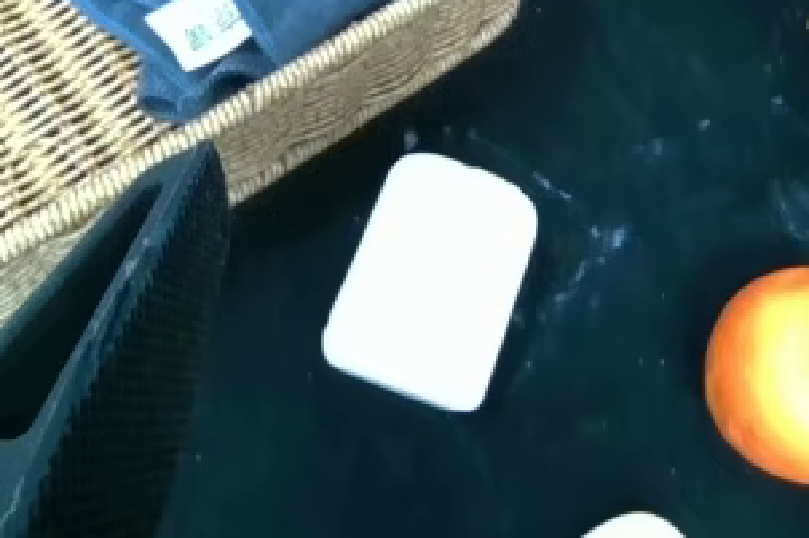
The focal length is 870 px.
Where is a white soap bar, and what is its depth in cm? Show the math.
Pixel: (419, 322)
Edges: (396, 389), (470, 166)
Size in pixels = √((470 − 396)² + (389 − 166)²) = 235 px
Actual size ≈ 8.5 cm
Depth = focal length × actual size / size in pixels = 870 × 8.5 / 235 = 31.5 cm
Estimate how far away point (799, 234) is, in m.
0.356
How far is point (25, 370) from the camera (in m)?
0.085
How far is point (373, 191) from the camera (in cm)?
33.9
